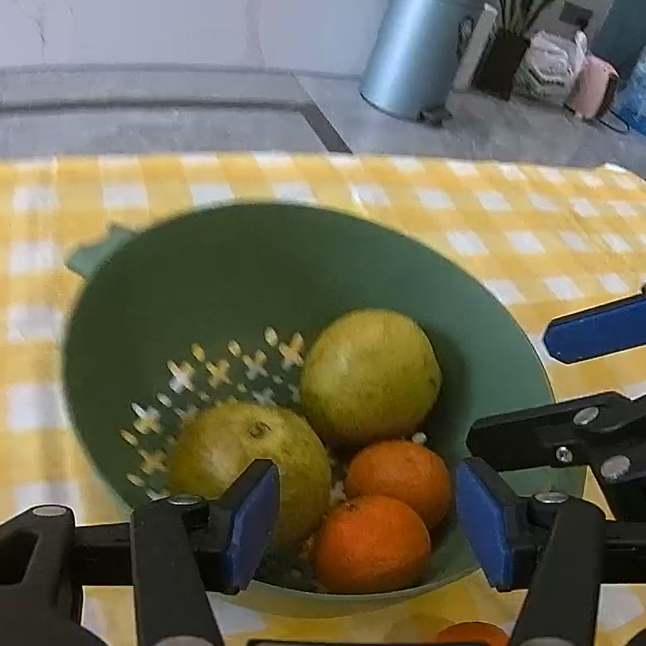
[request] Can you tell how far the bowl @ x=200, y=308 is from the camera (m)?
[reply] 0.294 m
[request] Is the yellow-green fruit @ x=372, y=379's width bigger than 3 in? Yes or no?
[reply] No
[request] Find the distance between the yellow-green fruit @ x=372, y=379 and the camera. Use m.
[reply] 0.269 m
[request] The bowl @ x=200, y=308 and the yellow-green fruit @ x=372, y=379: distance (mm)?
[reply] 92 mm
